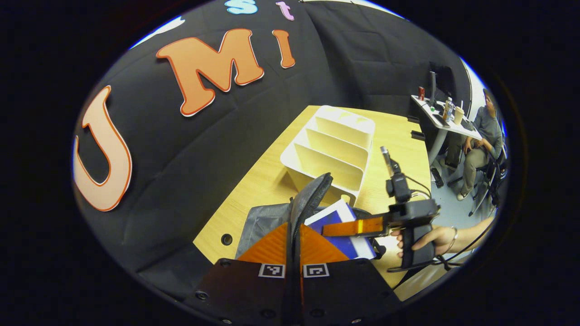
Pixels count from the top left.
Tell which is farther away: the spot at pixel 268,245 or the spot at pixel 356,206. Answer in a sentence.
I'd go with the spot at pixel 356,206.
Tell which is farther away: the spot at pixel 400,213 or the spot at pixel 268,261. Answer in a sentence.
I'd go with the spot at pixel 400,213.
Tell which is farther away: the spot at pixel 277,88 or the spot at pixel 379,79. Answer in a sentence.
I'd go with the spot at pixel 379,79.
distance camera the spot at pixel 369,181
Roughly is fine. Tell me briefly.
Somewhere near 46 centimeters.
